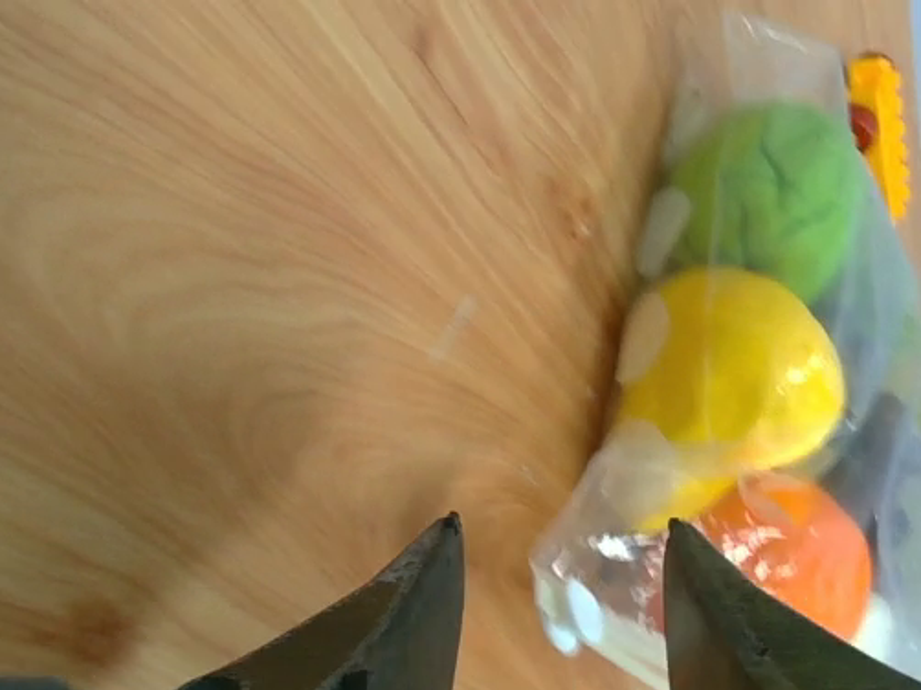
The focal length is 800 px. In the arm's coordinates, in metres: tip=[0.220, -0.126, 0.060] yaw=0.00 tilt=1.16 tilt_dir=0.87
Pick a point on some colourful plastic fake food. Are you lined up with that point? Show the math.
Colourful plastic fake food: pixel (727, 358)
Going straight down, the gripper lands at: (361, 505)
Error right in the image ≈ 0.096 m
Error up in the image ≈ 0.034 m
Image right, in the arm's axes = (cos(yaw), sin(yaw)) = (cos(0.00), sin(0.00)) = (1.000, 0.000)
Image up, in the arm's axes = (-sin(yaw), cos(yaw)) = (0.000, 1.000)
Move = error right · image right + error up · image up = 0.096 · (1.000, 0.000) + 0.034 · (0.000, 1.000) = (0.096, 0.034) m
Target = tip + move = (0.220, -0.126) + (0.096, 0.034) = (0.316, -0.092) m
Distance to move = √(0.096² + 0.034²) = 0.102 m
Lined up (within 0.02 m)? 0.102 ≥ 0.02, so no
